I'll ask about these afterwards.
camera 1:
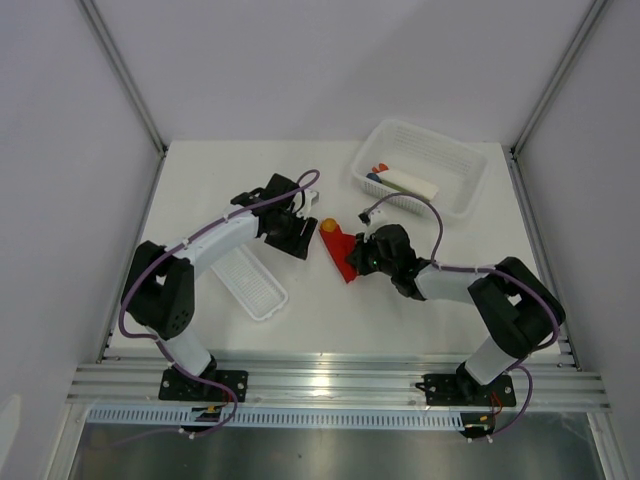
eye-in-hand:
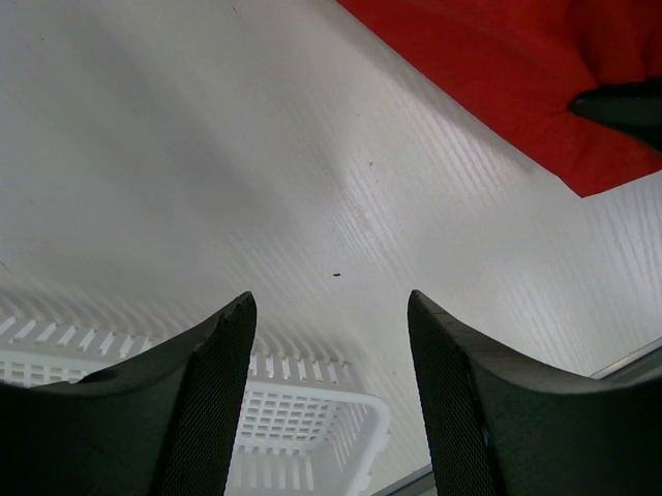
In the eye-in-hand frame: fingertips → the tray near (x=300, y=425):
16.2 centimeters.
